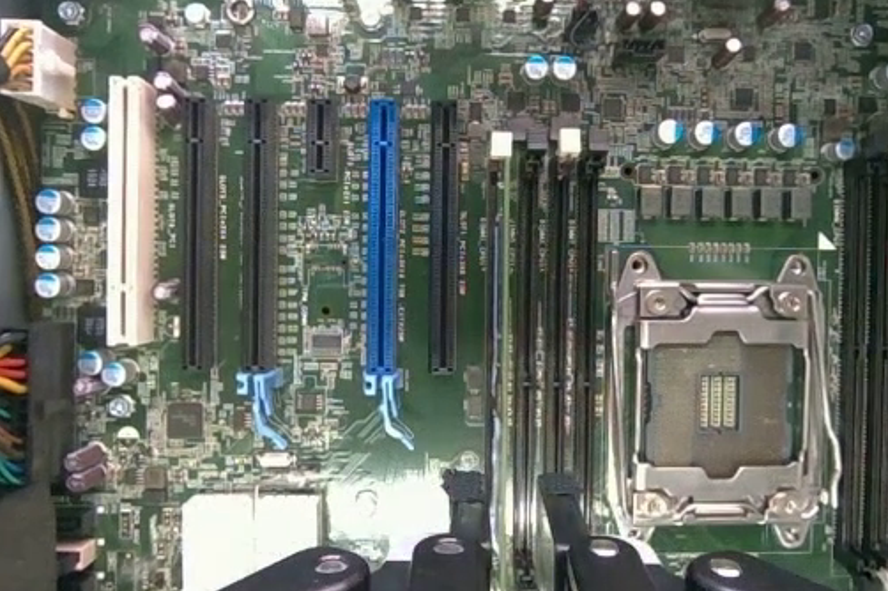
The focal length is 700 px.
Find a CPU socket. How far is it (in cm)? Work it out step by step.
Position in the image: (722, 436)
Endpoints: (722, 523), (728, 280)
Span in pixels = √((728 − 722)² + (523 − 280)²) = 243 px
True span ≈ 8.4 cm
Distance = focal length × true span ÷ span in pixels = 700 × 8.4 ÷ 243 = 24.2 cm
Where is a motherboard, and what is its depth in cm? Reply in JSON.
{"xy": [503, 232], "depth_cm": 23.9}
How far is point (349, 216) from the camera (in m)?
0.238
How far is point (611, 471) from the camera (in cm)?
24.1
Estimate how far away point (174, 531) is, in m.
0.237
